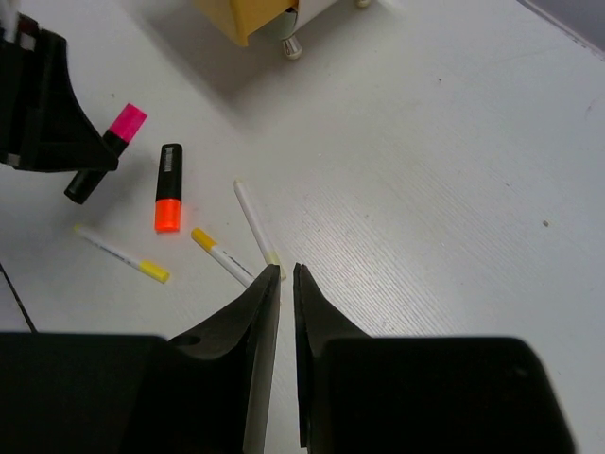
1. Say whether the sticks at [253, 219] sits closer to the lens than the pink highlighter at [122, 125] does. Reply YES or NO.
NO
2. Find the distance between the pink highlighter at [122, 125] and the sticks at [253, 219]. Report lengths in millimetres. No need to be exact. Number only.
154
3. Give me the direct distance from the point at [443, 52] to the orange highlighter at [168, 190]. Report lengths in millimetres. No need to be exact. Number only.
377
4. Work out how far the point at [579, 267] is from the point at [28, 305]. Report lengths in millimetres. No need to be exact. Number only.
568
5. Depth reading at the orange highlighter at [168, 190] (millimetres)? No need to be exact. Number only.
402
